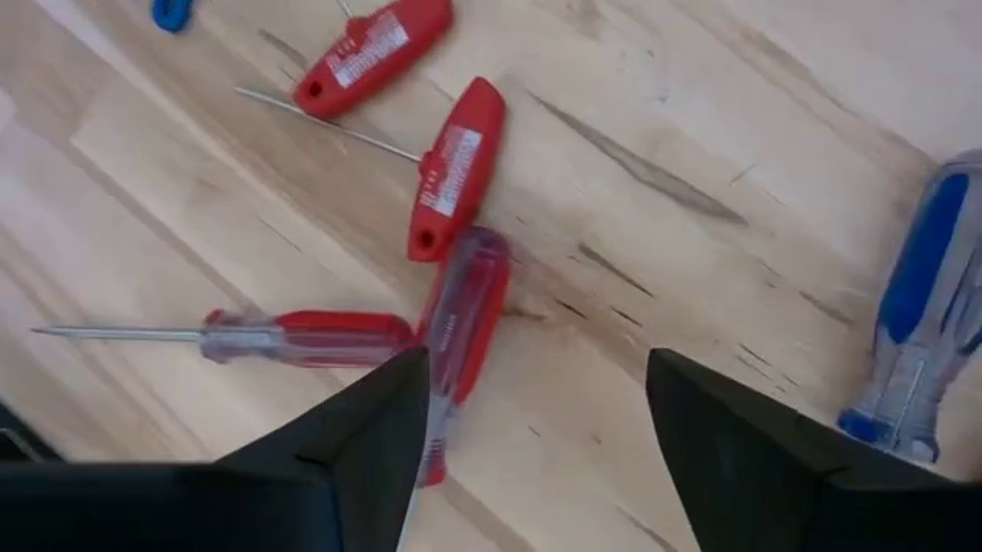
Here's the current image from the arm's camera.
If a printed copy of the photo were rotated by 180 degrees twice, where would the blue-handled screwdriver at pixel [929, 321] be, right or left?
right
In the camera's image, would moving the red T-handle key at pixel [390, 37] straight to the left head it toward the blue-handled screwdriver at pixel [929, 321]?
no
If someone said the camera shows the red T-handle key at pixel [390, 37] on the gripper's right, would you agree or disagree?
disagree
